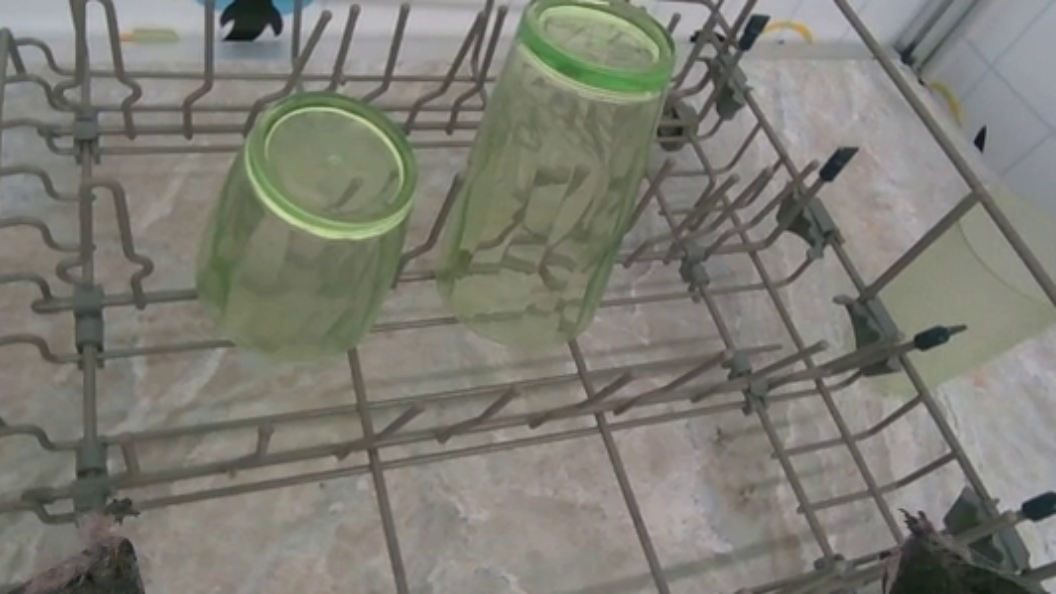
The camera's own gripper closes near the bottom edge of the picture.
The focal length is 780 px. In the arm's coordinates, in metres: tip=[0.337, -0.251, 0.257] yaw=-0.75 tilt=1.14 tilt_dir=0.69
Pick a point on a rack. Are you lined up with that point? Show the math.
Rack: at (76, 295)
Spot straight below the gripper: below the image
Error right in the image: about -0.136 m
Error up in the image: about 0.174 m
Image right, in the arm's axes = (cos(yaw), sin(yaw)) = (cos(-0.75), sin(-0.75)) = (0.732, -0.682)
Image up, in the arm's axes = (-sin(yaw), cos(yaw)) = (0.682, 0.732)
Move = error right * image right + error up * image up = -0.136 * (0.732, -0.682) + 0.174 * (0.682, 0.732) = (0.019, 0.220) m
Goal = tip + move = (0.337, -0.251) + (0.019, 0.220) = (0.356, -0.031) m
Distance to move = sqrt(0.019^2 + 0.220^2) = 0.221 m
Lined up (within 0.02 m)? 0.221 >= 0.02, so no
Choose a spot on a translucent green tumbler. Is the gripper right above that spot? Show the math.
Translucent green tumbler: at (308, 221)
Spot straight below the gripper: below the image
Error right in the image: about -0.041 m
Error up in the image: about 0.155 m
Image right, in the arm's axes = (cos(yaw), sin(yaw)) = (cos(-0.75), sin(-0.75)) = (0.732, -0.682)
Image up, in the arm's axes = (-sin(yaw), cos(yaw)) = (0.682, 0.732)
Move = error right * image right + error up * image up = -0.041 * (0.732, -0.682) + 0.155 * (0.682, 0.732) = (0.076, 0.141) m
Goal = tip + move = (0.337, -0.251) + (0.076, 0.141) = (0.413, -0.110) m
Distance to move = sqrt(0.076^2 + 0.141^2) = 0.160 m
Lined up (within 0.02 m)? 0.160 >= 0.02, so no
